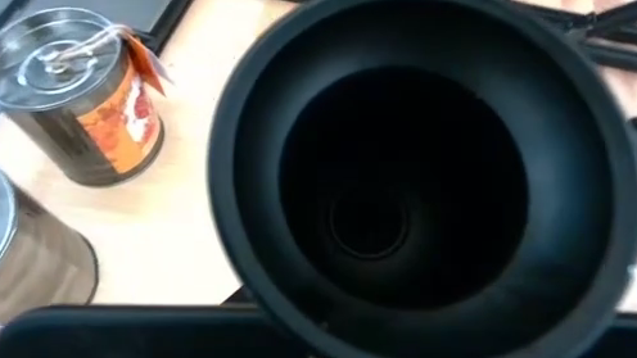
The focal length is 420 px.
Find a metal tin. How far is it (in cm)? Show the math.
Pixel: (78, 103)
Endpoints: (33, 138), (125, 45)
Size in pixels = √((125 − 33)² + (138 − 45)²) = 131 px
True size ≈ 7.5 cm
Distance = focal length × true size / size in pixels = 420 × 7.5 / 131 = 24.0 cm
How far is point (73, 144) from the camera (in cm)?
24.3
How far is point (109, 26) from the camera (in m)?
0.239
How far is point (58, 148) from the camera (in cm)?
24.6
